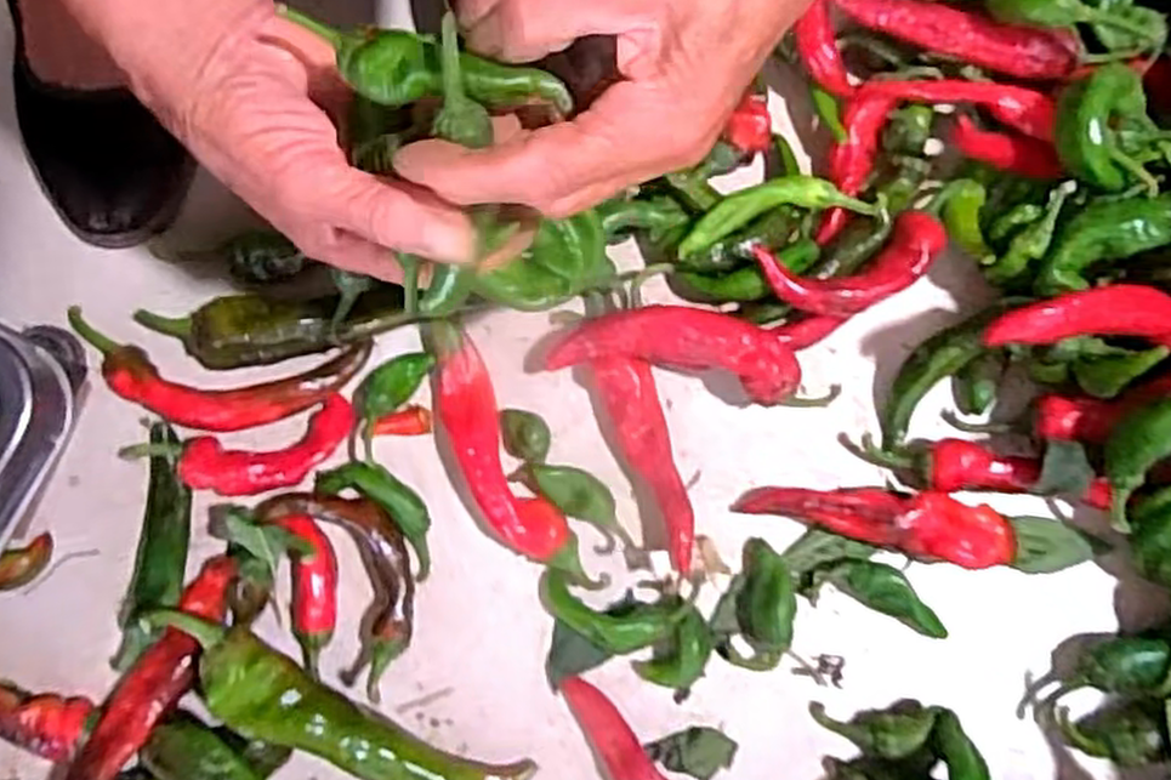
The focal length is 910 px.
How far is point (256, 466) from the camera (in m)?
0.400
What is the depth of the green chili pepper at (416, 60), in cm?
28.4
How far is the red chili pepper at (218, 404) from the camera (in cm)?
42.6
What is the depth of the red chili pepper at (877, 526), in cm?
40.4
